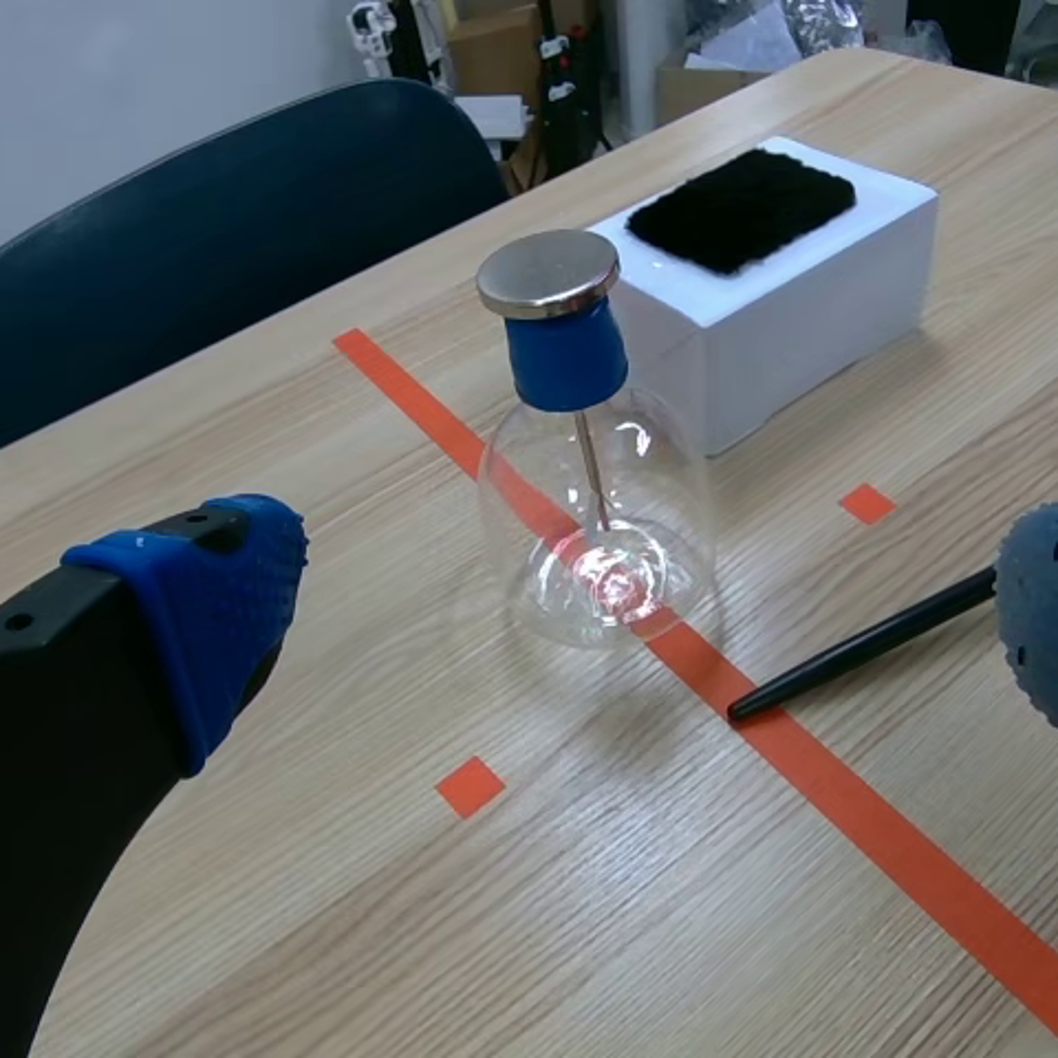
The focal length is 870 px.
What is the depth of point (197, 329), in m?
0.605
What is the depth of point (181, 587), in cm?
9.2
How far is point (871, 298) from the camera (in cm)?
43.8
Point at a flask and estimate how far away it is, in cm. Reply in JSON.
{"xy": [596, 501], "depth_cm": 31.8}
